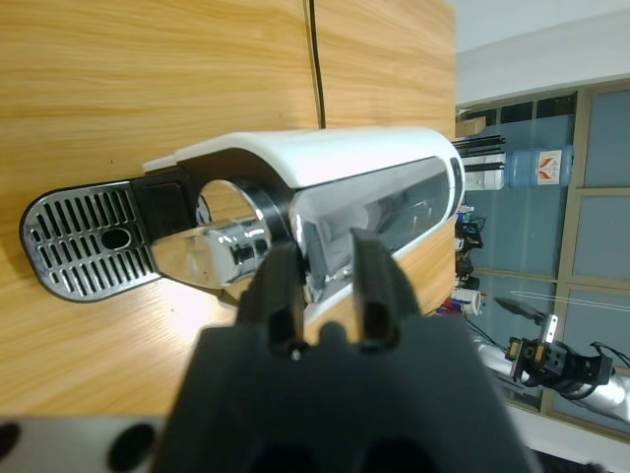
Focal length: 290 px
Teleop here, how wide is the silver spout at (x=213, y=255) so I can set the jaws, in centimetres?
Roughly 2.8 centimeters
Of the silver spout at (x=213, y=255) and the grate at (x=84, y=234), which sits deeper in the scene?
The grate
